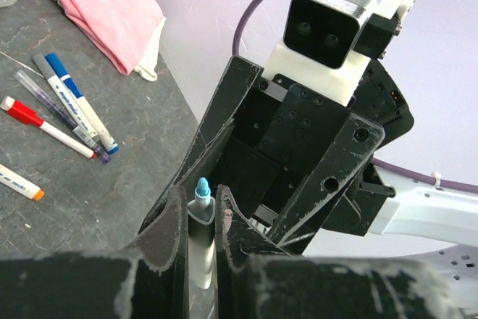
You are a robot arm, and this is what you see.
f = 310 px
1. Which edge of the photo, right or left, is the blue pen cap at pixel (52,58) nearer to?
Left
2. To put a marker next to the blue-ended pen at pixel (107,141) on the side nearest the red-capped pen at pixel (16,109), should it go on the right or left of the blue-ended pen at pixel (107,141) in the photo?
Left
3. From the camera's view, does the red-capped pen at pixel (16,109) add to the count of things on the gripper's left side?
Yes
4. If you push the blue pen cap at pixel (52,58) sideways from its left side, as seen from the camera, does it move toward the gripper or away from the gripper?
Toward the gripper
